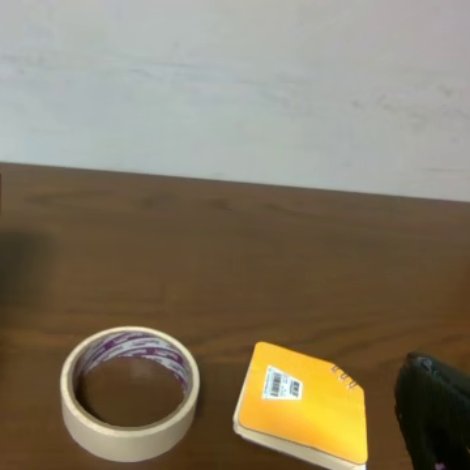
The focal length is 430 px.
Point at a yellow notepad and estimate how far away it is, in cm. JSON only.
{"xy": [304, 405], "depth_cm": 27.8}
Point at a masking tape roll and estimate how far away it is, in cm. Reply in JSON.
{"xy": [132, 391], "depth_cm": 29.4}
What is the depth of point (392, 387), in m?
0.322
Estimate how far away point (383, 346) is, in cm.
36.0
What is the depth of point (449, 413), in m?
0.075
